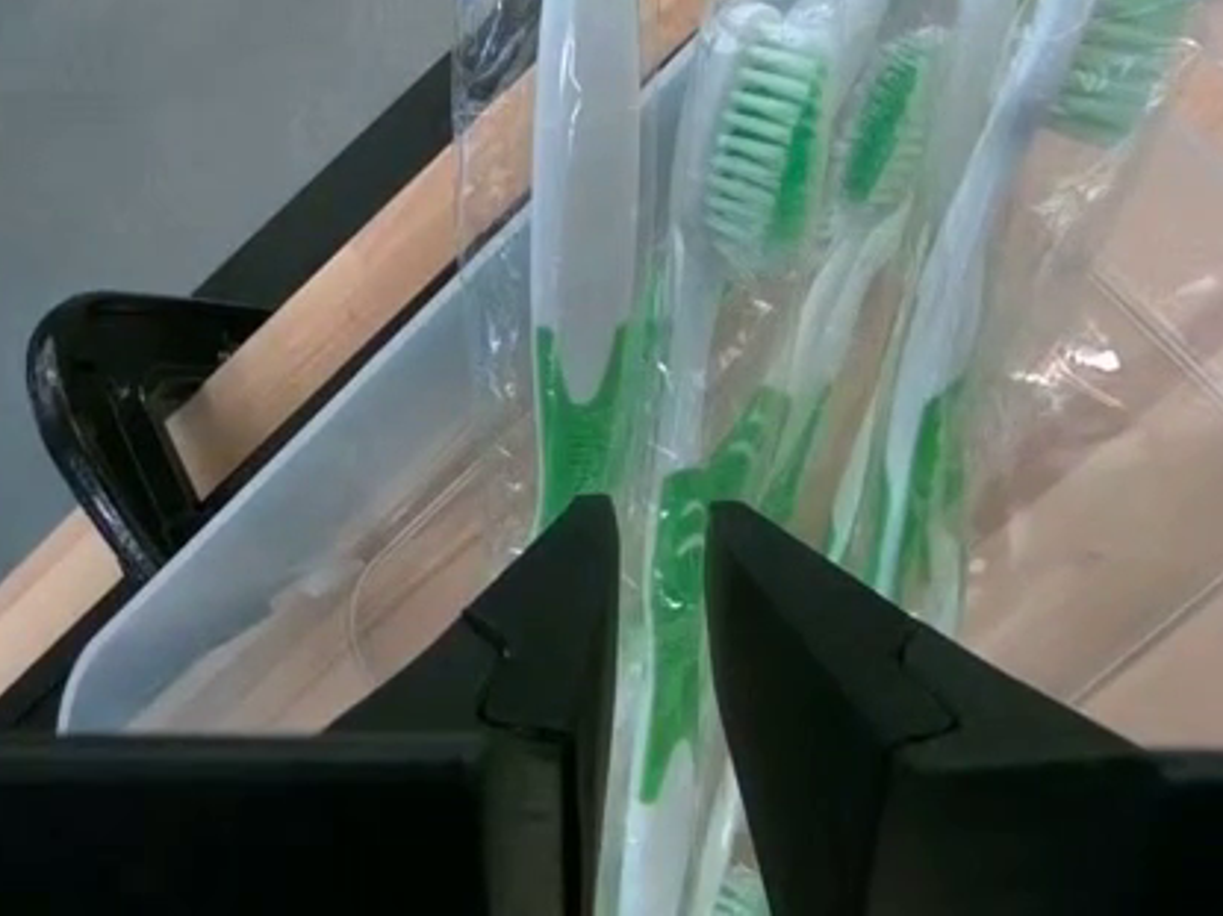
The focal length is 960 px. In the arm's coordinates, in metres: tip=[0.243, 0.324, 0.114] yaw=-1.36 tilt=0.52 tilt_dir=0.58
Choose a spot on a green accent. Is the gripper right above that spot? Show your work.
Green accent: at (584, 425)
Spot straight below the gripper: (690, 550)
Offset right in the picture ≈ -0.013 m
Offset up in the picture ≈ 0.018 m
Picture right, in the arm's axes = (cos(yaw), sin(yaw)) = (cos(-1.36), sin(-1.36)) = (0.209, -0.978)
Picture up, in the arm's axes = (-sin(yaw), cos(yaw)) = (0.978, 0.209)
Move = offset right × picture right + offset up × picture up = -0.013 × (0.209, -0.978) + 0.018 × (0.978, 0.209) = (0.015, 0.016) m
New position = tip + move = (0.243, 0.324) + (0.015, 0.016) = (0.258, 0.340) m
Distance to move = √(0.015² + 0.016²) = 0.022 m
Lined up (within 0.02 m)? 0.022 ≥ 0.02, so no
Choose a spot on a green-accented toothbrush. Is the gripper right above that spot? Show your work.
Green-accented toothbrush: at (584, 192)
Spot straight below the gripper: (690, 550)
Offset right in the picture ≈ -0.010 m
Offset up in the picture ≈ 0.045 m
Picture right, in the arm's axes = (cos(yaw), sin(yaw)) = (cos(-1.36), sin(-1.36)) = (0.209, -0.978)
Picture up, in the arm's axes = (-sin(yaw), cos(yaw)) = (0.978, 0.209)
Move = offset right × picture right + offset up × picture up = -0.010 × (0.209, -0.978) + 0.045 × (0.978, 0.209) = (0.042, 0.019) m
New position = tip + move = (0.243, 0.324) + (0.042, 0.019) = (0.285, 0.343) m
Distance to move = √(0.042² + 0.019²) = 0.046 m
Lined up (within 0.02 m)? 0.046 ≥ 0.02, so no
